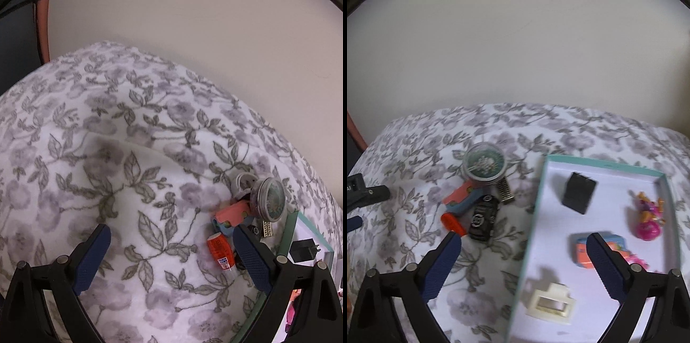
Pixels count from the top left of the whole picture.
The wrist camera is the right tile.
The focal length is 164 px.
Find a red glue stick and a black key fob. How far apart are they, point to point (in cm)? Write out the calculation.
Red glue stick: at (453, 224), depth ~ 22.2 cm
Black key fob: at (484, 216), depth ~ 22.0 cm
Offset across the image ~ 5.1 cm
Depth offset = 22.2 - 22.0 = 0.2 cm
Total distance = sqrt(offset across the image**2 + depth offset**2) = sqrt(5.1**2 + 0.2**2) = 5.1 cm
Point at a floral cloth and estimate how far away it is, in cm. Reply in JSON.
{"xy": [408, 164], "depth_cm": 35.2}
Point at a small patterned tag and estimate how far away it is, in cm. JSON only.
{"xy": [505, 191], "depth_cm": 25.4}
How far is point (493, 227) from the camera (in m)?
0.232
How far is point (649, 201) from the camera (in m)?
0.197
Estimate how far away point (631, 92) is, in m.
0.318
